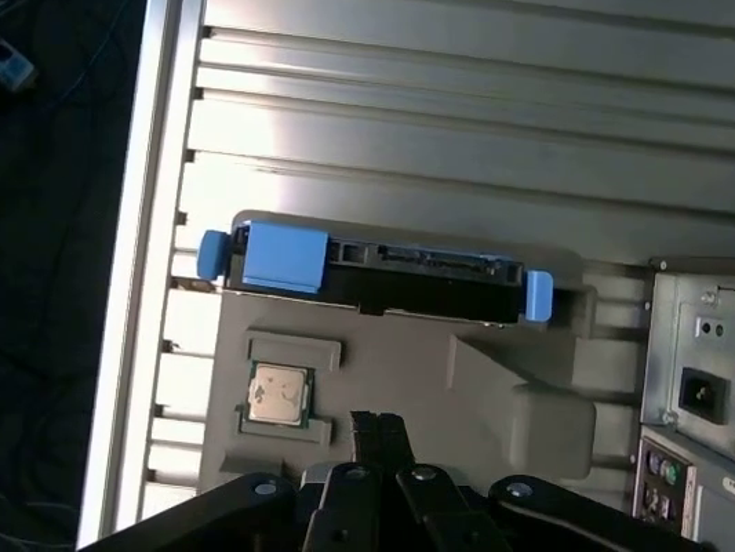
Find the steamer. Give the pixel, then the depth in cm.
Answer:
not found
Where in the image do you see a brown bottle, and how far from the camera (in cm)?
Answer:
brown bottle not found
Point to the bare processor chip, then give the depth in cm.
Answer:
277,395, 32.1 centimetres
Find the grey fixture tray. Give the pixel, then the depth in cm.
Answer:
428,366, 33.2 centimetres
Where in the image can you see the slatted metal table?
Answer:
475,69
